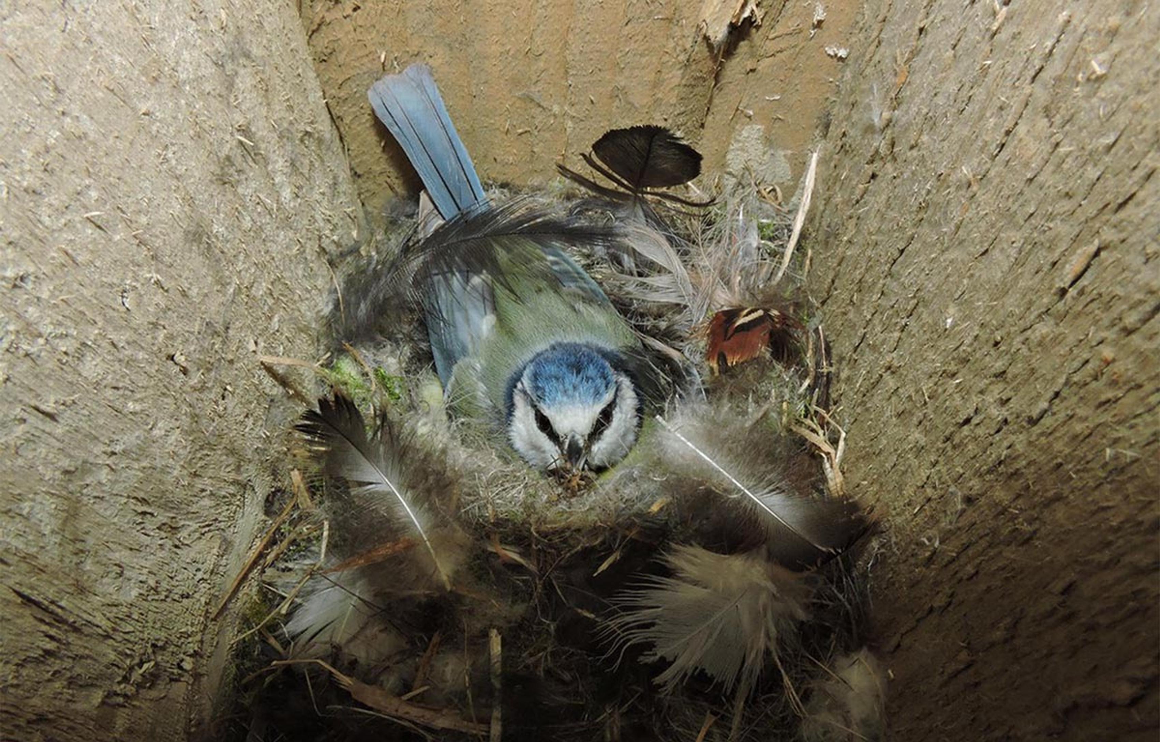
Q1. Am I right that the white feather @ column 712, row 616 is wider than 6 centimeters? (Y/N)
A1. N

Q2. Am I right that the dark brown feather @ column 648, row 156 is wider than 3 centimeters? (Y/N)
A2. N

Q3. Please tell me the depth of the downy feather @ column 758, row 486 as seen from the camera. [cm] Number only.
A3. 17.7

